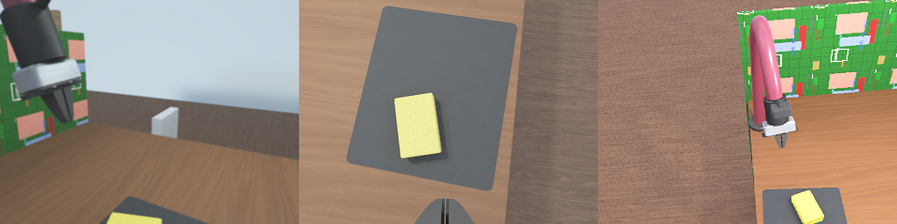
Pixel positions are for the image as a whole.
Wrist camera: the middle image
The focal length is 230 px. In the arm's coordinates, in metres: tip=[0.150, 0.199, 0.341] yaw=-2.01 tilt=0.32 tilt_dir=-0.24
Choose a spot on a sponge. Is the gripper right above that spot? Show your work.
Sponge: pixel (417, 125)
Where the gripper would land: (455, 170)
Gap right in the picture ≈ -0.062 m
Gap up in the picture ≈ 0.074 m
Picture right, in the arm's axes = (cos(yaw), sin(yaw)) = (cos(-2.01), sin(-2.01)) = (-0.425, -0.905)
Picture up, in the arm's axes = (-sin(yaw), cos(yaw)) = (0.905, -0.425)
Move = gap right · picture right + gap up · picture up = -0.062 · (-0.425, -0.905) + 0.074 · (0.905, -0.425) = (0.093, 0.025) m
Target = tip + move = (0.150, 0.199) + (0.093, 0.025) = (0.243, 0.224) m
Distance to move = √(0.093² + 0.025²) = 0.096 m
Lined up (within 0.02 m)? 0.096 ≥ 0.02, so no
